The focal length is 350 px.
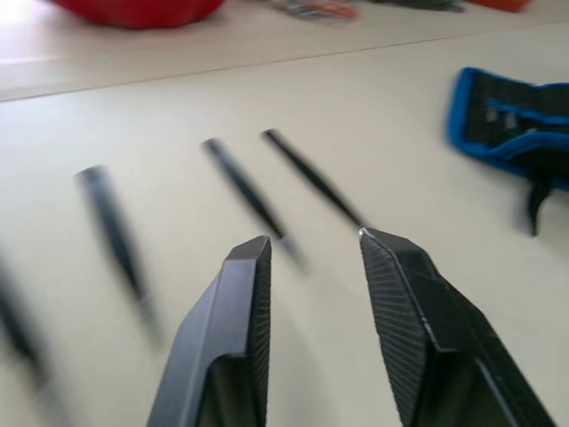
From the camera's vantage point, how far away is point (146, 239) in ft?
0.541

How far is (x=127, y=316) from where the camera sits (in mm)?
136

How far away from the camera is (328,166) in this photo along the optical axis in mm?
224

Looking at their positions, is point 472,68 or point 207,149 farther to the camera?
point 472,68

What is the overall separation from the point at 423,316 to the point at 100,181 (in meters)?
0.182

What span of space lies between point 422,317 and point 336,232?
12.2 cm

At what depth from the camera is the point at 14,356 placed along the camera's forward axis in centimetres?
12.0

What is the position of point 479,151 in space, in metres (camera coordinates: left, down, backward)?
(-0.134, -0.041, -0.239)

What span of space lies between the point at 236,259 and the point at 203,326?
1.9 cm

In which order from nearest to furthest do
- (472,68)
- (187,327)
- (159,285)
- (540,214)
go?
1. (187,327)
2. (159,285)
3. (540,214)
4. (472,68)

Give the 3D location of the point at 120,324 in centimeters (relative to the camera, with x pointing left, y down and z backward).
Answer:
(6.3, 4.3, -13.3)

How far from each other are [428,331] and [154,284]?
0.119 m

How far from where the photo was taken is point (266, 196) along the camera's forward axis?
198 millimetres

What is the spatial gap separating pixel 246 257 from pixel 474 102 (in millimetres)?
288

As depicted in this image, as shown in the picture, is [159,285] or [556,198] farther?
[556,198]

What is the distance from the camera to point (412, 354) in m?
0.064

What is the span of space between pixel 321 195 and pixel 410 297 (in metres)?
0.141

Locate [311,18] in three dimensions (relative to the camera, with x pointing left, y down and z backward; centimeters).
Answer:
(-3.3, -23.3, -42.0)

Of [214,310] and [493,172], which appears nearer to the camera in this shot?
[214,310]

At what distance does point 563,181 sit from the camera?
22.4cm

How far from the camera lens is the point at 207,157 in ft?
0.718

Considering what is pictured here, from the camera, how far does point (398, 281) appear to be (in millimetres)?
69

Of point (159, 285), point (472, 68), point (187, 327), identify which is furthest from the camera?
point (472, 68)
